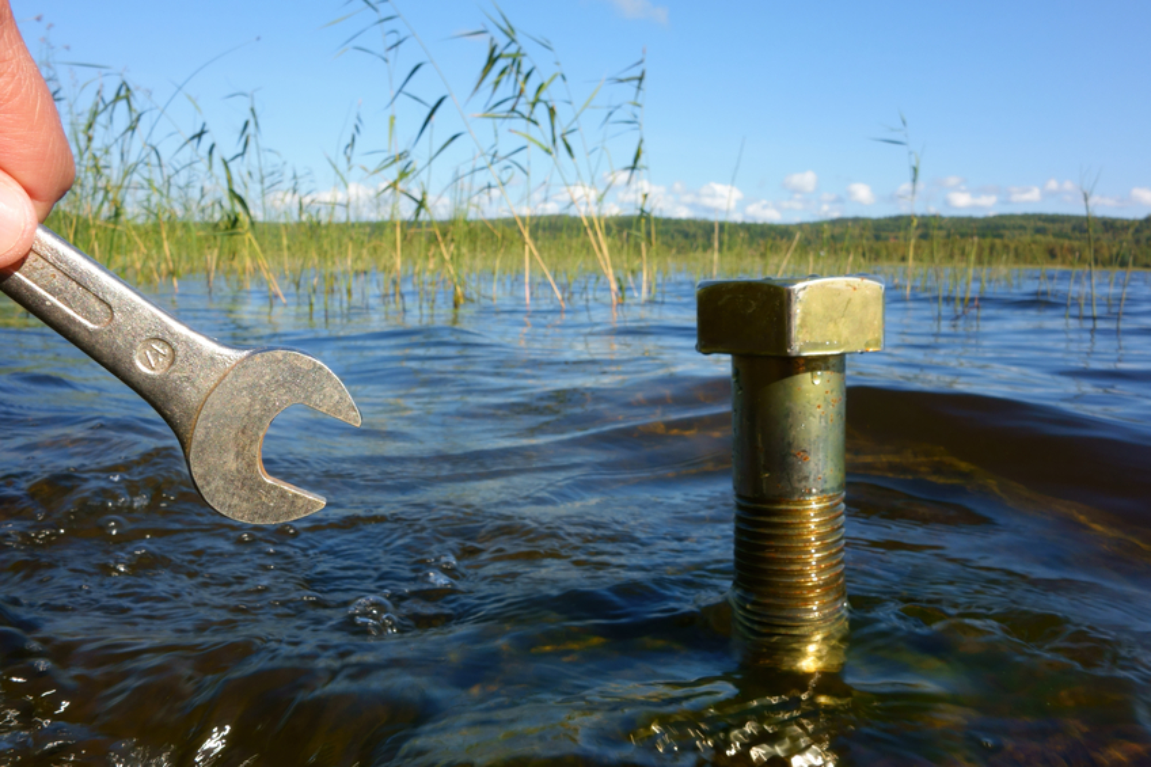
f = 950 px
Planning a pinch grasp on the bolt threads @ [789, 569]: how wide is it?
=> 2.3 centimeters.
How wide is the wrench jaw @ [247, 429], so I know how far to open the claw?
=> 3.7 centimeters.
